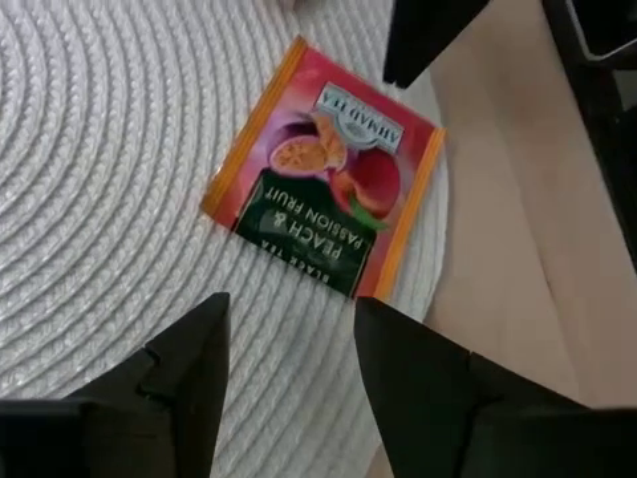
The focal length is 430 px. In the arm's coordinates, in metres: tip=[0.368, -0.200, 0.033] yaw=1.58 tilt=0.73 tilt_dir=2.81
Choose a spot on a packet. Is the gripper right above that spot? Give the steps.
Packet: at (317, 187)
Spot straight below the gripper: (272, 330)
Offset right in the image ≈ 0.013 m
Offset up in the image ≈ 0.047 m
Image right, in the arm's axes = (cos(yaw), sin(yaw)) = (cos(1.58), sin(1.58)) = (-0.009, 1.000)
Image up, in the arm's axes = (-sin(yaw), cos(yaw)) = (-1.000, -0.009)
Move = offset right × image right + offset up × image up = 0.013 × (-0.009, 1.000) + 0.047 × (-1.000, -0.009) = (-0.047, 0.013) m
Goal = tip + move = (0.368, -0.200) + (-0.047, 0.013) = (0.321, -0.187) m
Distance to move = √((-0.047)² + 0.013²) = 0.049 m
Lined up (within 0.02 m)? 0.049 ≥ 0.02, so no
